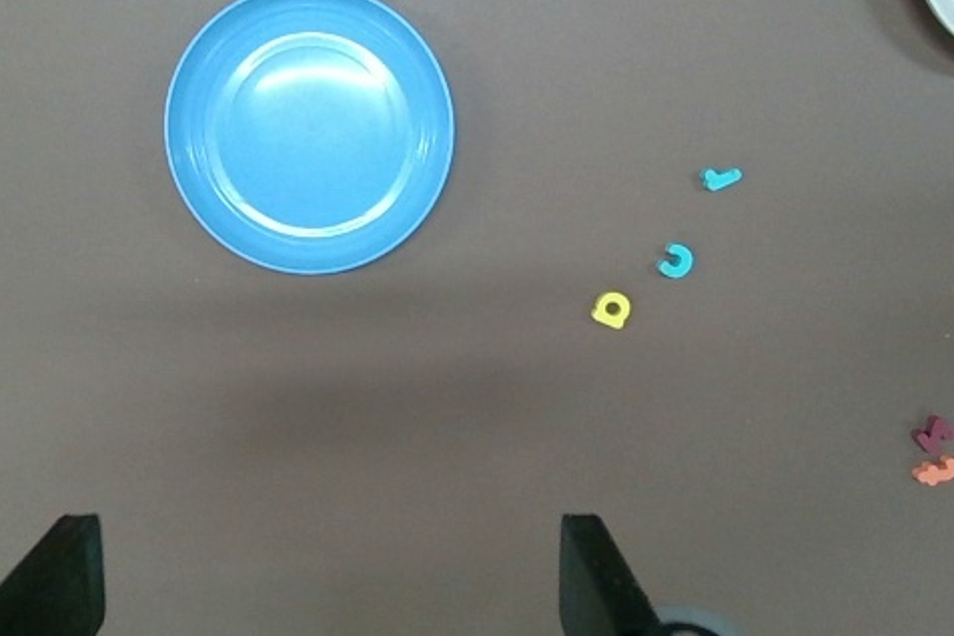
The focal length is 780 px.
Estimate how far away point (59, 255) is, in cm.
56.5
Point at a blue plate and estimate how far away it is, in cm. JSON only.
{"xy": [307, 119], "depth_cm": 54.7}
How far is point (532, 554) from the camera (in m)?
0.607
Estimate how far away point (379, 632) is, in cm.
61.5
